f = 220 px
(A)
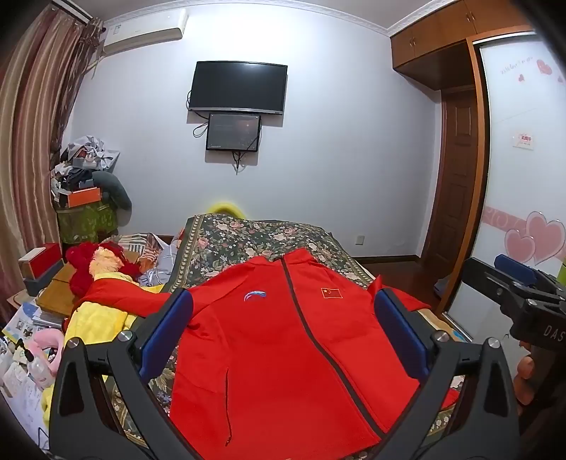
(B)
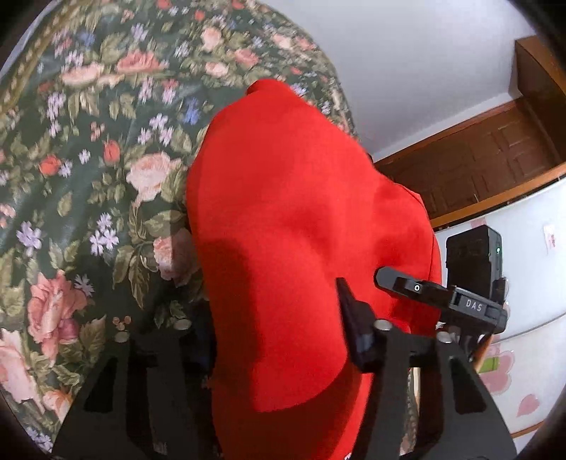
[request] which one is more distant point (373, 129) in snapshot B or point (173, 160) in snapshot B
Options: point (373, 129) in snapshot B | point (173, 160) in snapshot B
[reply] point (373, 129) in snapshot B
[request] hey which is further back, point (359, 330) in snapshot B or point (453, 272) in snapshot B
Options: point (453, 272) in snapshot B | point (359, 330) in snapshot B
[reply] point (453, 272) in snapshot B
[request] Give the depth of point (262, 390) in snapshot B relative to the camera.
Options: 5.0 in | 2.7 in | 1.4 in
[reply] 2.7 in
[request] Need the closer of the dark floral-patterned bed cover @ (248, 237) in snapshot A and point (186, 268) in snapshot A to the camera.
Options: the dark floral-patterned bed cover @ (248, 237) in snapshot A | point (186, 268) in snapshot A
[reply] point (186, 268) in snapshot A
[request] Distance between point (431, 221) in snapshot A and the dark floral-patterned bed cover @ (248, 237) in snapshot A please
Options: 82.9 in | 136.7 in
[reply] 82.9 in
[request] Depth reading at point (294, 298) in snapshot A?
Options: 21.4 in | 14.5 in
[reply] 21.4 in
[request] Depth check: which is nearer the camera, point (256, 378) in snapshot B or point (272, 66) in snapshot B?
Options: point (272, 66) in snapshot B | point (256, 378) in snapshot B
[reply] point (256, 378) in snapshot B
